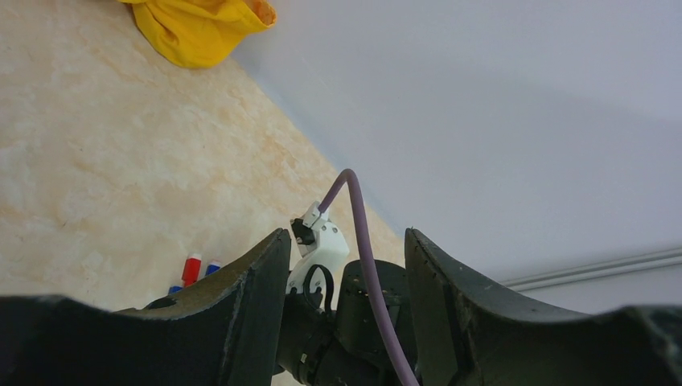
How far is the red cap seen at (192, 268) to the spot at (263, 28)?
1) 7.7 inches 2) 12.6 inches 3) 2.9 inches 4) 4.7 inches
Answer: 2
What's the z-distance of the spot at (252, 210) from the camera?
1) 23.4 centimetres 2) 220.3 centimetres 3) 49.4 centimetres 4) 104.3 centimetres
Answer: 3
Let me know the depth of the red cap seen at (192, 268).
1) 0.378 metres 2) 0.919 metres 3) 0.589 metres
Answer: 1
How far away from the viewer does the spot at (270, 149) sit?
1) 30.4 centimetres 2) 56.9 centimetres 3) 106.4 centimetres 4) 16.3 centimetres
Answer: 2
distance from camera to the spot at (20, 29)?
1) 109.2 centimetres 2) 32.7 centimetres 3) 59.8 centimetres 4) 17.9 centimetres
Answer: 2
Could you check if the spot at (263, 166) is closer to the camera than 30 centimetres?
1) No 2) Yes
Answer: 1
